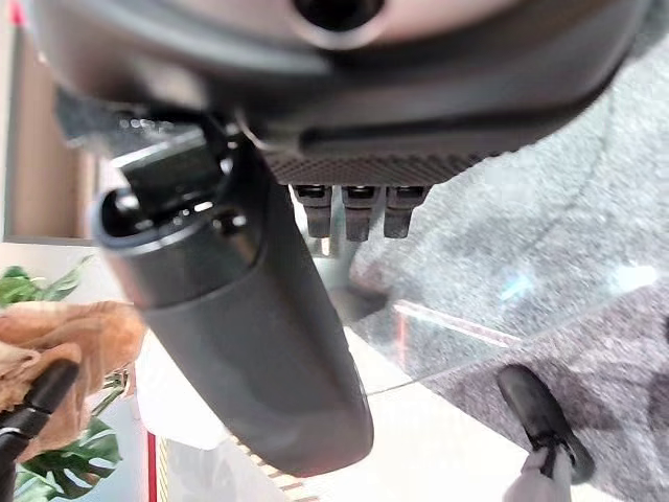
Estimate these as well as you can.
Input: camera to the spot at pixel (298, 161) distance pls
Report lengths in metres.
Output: 0.067
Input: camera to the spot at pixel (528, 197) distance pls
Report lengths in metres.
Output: 0.576
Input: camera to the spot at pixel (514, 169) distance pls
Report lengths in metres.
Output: 0.590
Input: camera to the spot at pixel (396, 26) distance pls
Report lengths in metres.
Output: 0.041
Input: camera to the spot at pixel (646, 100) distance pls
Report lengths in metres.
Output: 0.482
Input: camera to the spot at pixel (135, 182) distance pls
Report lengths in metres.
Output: 0.059
